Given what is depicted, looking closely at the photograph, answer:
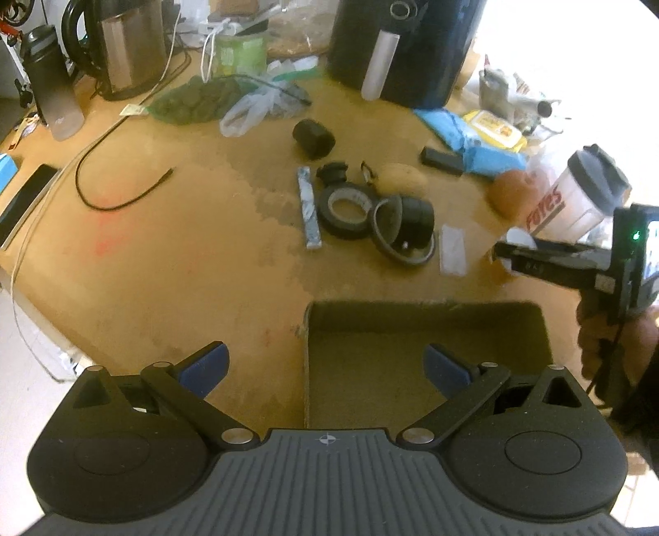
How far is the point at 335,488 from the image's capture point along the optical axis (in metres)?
0.05

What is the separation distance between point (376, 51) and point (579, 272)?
0.41 metres

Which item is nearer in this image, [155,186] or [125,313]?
[125,313]

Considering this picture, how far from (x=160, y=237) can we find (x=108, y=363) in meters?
0.15

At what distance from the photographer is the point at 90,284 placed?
0.882 feet

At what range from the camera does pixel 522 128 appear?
0.47 meters

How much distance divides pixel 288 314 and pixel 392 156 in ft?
0.94

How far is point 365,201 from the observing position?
1.183ft

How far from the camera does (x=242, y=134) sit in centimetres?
39.9

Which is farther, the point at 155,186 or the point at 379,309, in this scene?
the point at 155,186

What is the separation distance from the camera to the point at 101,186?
0.33 meters

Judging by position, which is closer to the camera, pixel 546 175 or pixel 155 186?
pixel 155 186

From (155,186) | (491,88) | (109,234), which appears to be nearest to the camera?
(109,234)

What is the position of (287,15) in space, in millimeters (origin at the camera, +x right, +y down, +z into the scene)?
(-89, -586, 506)

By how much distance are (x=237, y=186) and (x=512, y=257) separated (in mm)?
320

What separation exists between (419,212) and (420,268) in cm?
6.9

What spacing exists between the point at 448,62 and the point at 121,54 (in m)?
0.60

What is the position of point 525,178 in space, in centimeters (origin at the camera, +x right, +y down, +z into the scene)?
(29.5, -14.3, 37.0)

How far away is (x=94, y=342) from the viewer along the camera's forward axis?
24.3 cm

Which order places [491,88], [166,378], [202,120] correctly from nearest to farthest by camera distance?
1. [166,378]
2. [202,120]
3. [491,88]

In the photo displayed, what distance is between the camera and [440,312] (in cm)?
25.5

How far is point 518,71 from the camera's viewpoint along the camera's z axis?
489 millimetres

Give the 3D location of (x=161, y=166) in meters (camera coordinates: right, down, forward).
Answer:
(-0.226, -0.148, 0.356)
